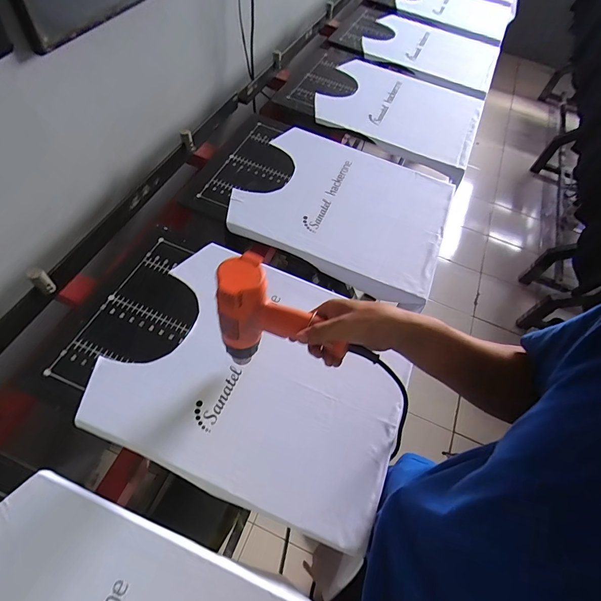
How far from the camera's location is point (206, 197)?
0.849 metres

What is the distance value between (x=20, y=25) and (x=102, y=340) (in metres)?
0.497

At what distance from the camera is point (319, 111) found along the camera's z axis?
109.0cm

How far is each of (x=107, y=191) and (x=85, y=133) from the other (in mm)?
116

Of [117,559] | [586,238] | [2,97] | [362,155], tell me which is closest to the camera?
[117,559]

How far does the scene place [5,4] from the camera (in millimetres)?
511

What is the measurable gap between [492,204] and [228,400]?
8.591 ft

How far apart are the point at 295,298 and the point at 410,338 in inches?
13.05

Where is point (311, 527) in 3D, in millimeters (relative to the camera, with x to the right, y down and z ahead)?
(16, 324, 513)

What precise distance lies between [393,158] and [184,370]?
2.788 feet

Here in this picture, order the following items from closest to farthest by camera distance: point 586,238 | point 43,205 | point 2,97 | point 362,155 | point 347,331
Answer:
point 347,331 → point 2,97 → point 43,205 → point 362,155 → point 586,238

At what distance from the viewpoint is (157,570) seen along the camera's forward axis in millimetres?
466

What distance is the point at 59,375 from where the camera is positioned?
0.588 meters

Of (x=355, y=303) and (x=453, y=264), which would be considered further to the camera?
(x=453, y=264)

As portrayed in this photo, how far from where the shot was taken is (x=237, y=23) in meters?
1.033

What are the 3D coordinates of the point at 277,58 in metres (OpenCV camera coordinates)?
(-0.075, -0.800, 1.190)

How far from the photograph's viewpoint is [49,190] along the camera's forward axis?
0.699m

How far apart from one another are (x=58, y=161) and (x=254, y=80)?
751mm

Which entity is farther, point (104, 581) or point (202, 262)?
point (202, 262)

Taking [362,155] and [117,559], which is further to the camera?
[362,155]

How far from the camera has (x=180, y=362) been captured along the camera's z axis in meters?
0.622

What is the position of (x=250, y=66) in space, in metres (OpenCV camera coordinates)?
(-0.160, -0.752, 1.155)

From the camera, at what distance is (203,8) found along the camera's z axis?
92.3cm
